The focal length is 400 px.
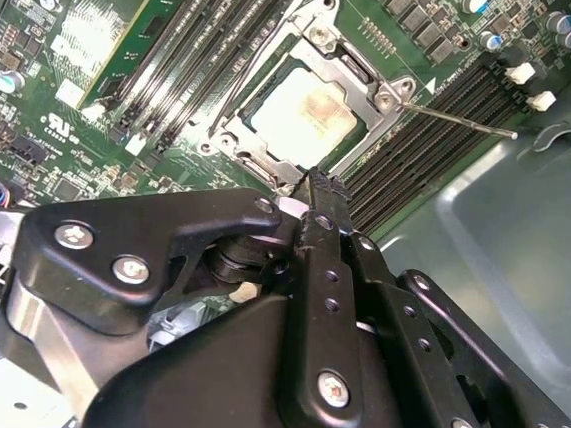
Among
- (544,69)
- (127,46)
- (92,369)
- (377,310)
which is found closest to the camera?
(92,369)

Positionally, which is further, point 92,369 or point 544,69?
point 544,69

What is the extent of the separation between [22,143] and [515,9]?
0.254 m

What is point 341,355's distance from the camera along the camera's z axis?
0.229 feet

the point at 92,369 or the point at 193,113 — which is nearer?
the point at 92,369

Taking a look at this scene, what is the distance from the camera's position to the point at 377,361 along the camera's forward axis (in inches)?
3.24

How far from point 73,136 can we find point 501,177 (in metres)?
0.229

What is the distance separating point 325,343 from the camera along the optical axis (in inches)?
2.79

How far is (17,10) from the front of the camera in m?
0.178

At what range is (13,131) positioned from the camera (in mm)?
208

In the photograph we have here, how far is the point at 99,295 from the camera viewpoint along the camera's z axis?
6.4 centimetres

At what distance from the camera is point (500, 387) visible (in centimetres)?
8.9

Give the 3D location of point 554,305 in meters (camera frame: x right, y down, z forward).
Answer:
(0.105, 0.036, 0.151)

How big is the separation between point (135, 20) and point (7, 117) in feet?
0.340

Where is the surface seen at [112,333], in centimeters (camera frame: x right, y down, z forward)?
(-3.0, 2.1, 6.8)

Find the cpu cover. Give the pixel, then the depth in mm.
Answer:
[378,94], 196 mm

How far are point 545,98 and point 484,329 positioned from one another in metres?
0.114

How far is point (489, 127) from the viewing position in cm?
20.9
